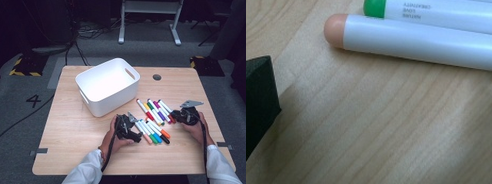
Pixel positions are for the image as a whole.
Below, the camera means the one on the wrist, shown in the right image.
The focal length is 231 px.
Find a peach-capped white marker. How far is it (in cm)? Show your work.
Pixel: (437, 43)
Edges: (460, 66), (465, 31)
Span in the image = √((465 - 460)² + (66 - 31)²) = 35 px
Actual span ≈ 1.4 cm
Distance from the camera = focal length × actual span / span in the image = 231 × 1.4 / 35 = 9.2 cm
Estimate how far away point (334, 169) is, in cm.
8.6
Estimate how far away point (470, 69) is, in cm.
10.3
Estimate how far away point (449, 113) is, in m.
0.10
